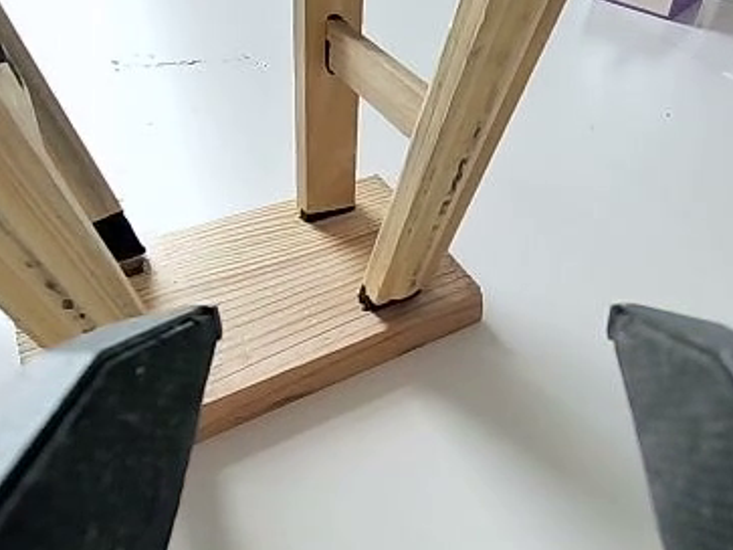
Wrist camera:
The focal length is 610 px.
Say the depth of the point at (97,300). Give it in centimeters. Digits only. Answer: 22.5
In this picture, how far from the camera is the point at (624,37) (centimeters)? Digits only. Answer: 63.5
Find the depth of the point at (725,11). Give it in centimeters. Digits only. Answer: 67.9
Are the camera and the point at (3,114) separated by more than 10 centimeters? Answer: yes
